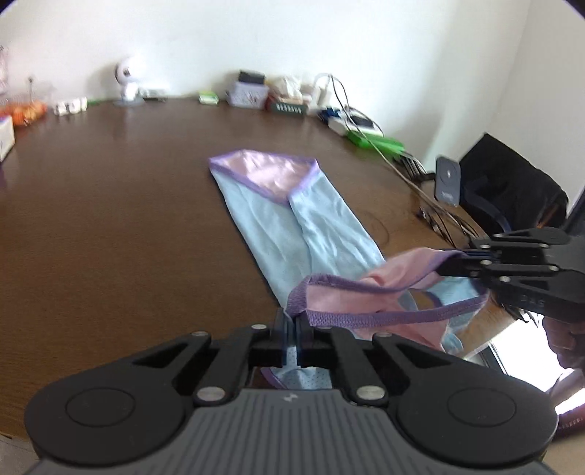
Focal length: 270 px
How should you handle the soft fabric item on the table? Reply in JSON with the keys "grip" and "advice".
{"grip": "gentle pinch on an edge", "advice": "Lift slowly and smooth it out so it doesn't bunch up or snag."}
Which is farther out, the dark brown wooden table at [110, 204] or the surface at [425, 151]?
the surface at [425, 151]
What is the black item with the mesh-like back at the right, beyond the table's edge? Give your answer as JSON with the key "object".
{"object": "chair"}
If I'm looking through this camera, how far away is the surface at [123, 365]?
about 2.5 inches
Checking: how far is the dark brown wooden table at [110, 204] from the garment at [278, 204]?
about 8.5 inches
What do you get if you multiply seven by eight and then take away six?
You get 50, because seven times eight is 56 and 56 minus six is 50.
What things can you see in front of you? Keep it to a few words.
Brown table, blue and pink cloth, robot gripper, black chair, assorted background clutter
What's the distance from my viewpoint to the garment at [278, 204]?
about 13.8 inches
